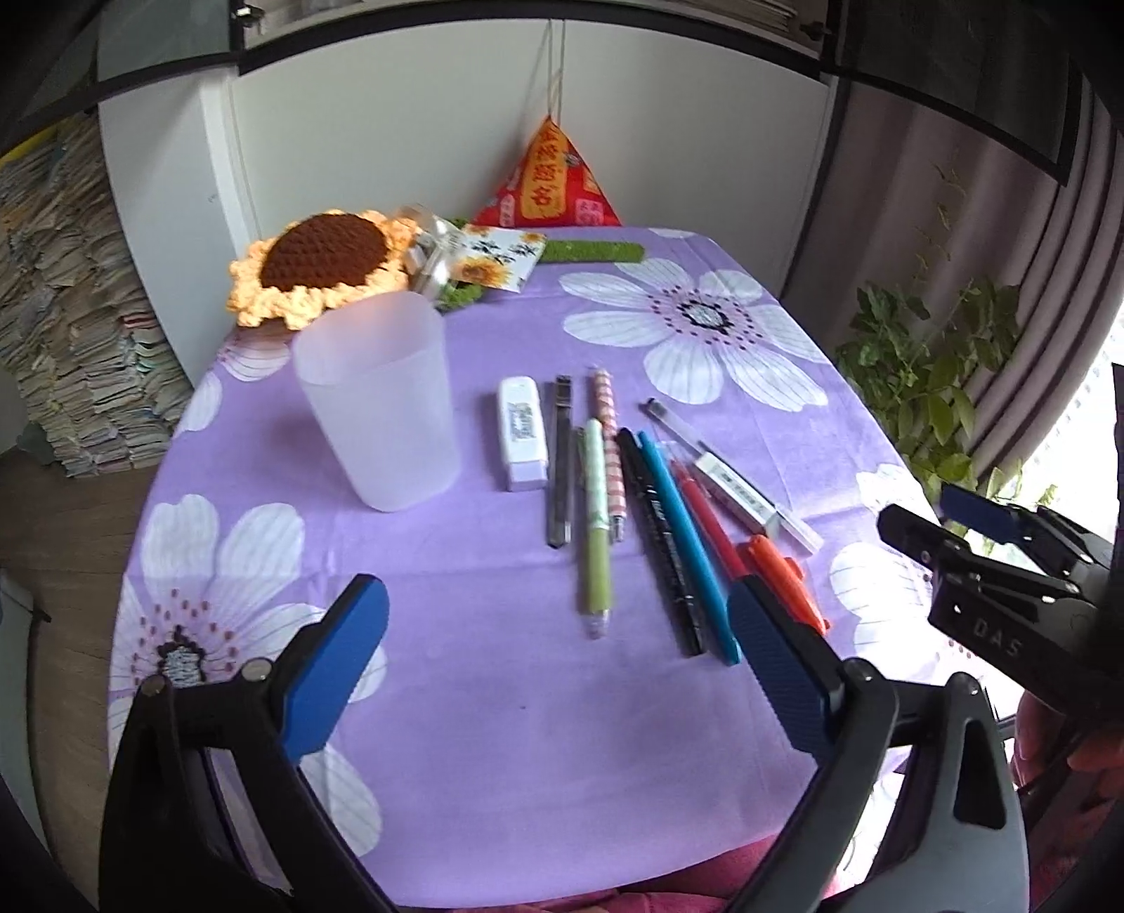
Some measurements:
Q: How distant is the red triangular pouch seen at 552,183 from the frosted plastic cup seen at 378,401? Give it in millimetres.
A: 473 millimetres
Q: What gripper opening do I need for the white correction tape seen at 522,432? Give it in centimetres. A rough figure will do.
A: 3 centimetres
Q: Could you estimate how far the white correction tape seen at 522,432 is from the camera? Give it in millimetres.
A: 244 millimetres
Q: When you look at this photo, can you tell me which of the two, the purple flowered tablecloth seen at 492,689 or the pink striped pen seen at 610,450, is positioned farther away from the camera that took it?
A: The pink striped pen
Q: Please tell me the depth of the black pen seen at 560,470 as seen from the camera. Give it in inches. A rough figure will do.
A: 10 inches
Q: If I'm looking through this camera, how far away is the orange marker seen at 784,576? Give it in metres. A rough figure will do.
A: 0.20 metres
